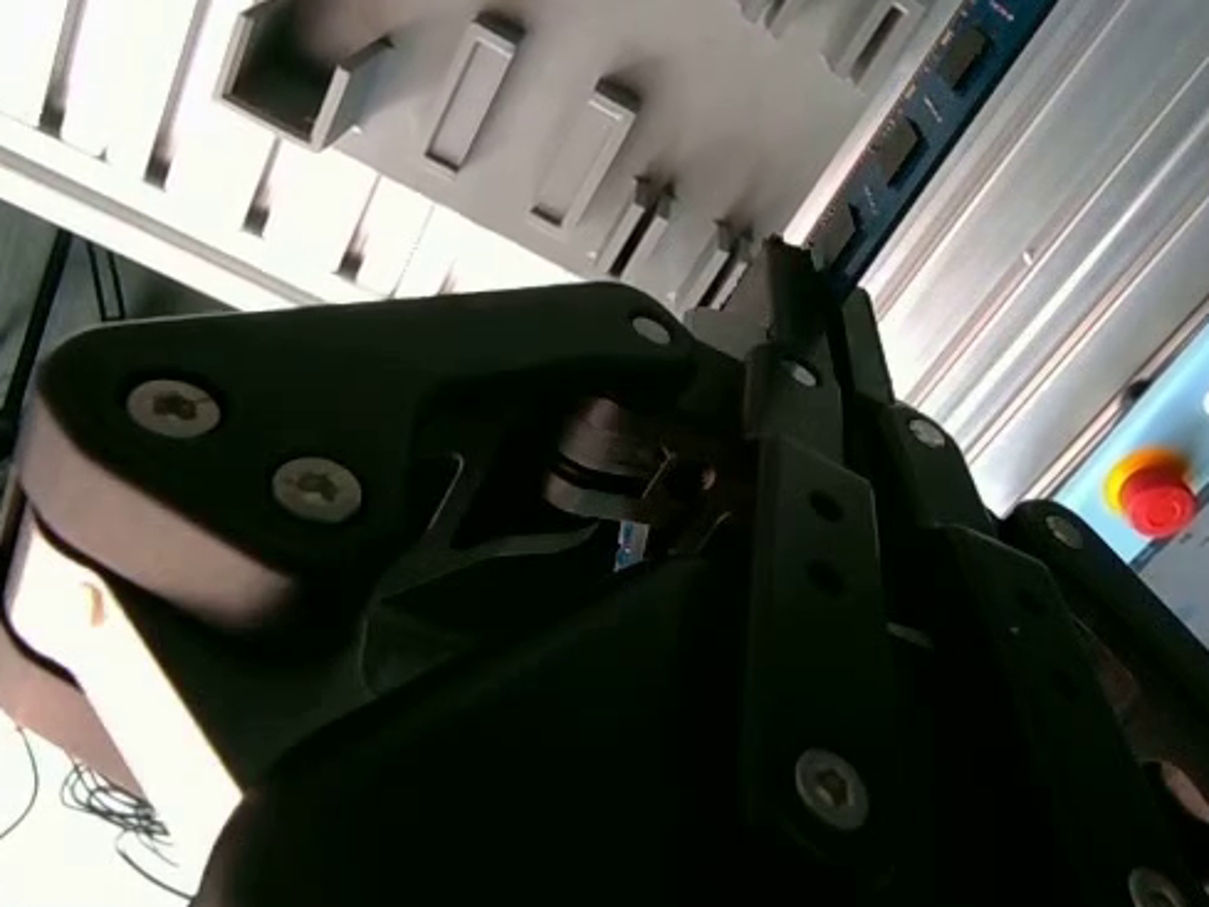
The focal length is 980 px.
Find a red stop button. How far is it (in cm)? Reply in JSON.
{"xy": [1158, 500], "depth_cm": 39.9}
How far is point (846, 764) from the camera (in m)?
0.070
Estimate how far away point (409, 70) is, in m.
0.355
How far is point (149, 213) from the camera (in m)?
0.390
